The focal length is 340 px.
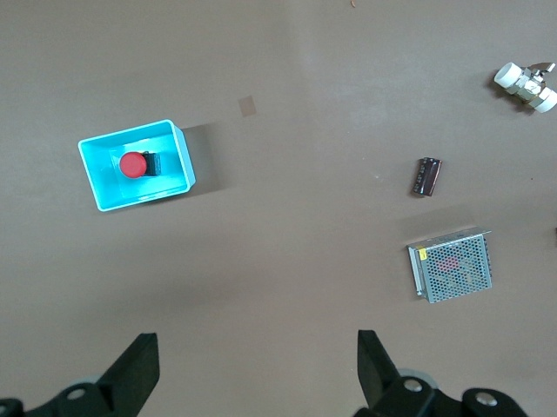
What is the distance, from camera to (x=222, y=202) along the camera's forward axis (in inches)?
22.58

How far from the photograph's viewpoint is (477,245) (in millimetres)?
566

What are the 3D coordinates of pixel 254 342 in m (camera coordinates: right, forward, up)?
(-0.048, 0.612, -0.238)

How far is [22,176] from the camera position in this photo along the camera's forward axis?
56.2cm

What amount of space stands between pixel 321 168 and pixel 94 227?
0.401 metres

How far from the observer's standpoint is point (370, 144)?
562mm

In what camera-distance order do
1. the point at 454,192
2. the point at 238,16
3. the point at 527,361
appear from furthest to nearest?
the point at 527,361, the point at 454,192, the point at 238,16

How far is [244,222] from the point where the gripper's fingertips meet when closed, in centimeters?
42.0

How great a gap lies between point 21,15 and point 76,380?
0.626 metres

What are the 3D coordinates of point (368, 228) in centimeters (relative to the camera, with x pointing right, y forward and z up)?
(15.1, 58.3, -2.9)

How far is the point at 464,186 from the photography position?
1.884 feet

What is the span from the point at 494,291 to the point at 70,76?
81.2cm

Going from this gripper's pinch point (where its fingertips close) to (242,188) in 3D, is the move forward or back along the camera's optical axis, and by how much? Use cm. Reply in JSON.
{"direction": "forward", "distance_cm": 40.6}

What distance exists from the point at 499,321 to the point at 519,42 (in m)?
0.481

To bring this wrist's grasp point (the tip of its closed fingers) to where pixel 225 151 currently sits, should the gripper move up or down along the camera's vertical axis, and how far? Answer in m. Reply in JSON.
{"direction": "up", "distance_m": 0.163}

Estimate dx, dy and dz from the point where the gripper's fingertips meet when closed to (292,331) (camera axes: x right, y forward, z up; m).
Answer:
(0.031, 0.445, -0.154)

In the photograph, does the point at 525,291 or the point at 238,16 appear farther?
the point at 525,291

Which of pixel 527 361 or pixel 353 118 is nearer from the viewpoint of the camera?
pixel 353 118

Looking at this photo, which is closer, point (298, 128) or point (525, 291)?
point (298, 128)

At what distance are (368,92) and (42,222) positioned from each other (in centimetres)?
59.3

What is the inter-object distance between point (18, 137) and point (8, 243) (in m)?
0.184

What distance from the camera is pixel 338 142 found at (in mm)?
561

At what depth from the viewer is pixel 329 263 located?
1.941 feet

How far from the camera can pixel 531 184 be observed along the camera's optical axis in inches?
22.60

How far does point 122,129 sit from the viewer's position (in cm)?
55.4

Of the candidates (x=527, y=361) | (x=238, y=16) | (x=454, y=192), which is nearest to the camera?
(x=238, y=16)

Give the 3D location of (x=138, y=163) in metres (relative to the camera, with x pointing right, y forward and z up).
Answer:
(-0.206, 0.485, 0.070)
